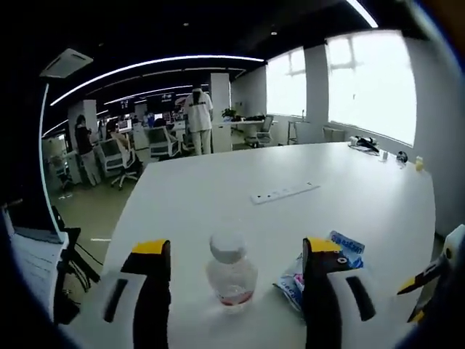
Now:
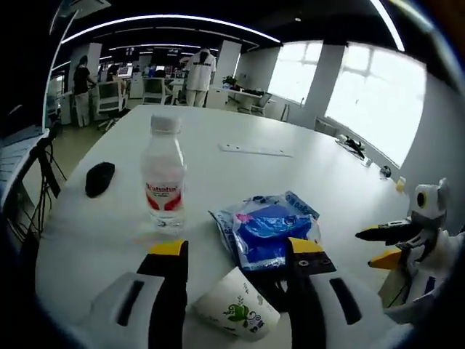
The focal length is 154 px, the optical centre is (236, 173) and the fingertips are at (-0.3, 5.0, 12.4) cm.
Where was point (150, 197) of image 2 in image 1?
[223, 301]
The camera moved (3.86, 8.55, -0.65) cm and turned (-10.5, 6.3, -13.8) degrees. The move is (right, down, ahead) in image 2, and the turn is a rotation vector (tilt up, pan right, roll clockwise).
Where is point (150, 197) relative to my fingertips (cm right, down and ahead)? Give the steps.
In image 1: (223, 301)
Lens distortion: too large to triangulate
Estimated depth ~ 15.8 cm
Right of the camera ~ -10.2 cm
Down from the camera ~ 2.8 cm
Offset = (right, down, depth) - fingertips = (-10.2, 2.8, 15.8) - (-0.3, 5.0, 12.4) = (-9.9, -2.2, 3.4) cm
Is that point where the fingertips would close? no
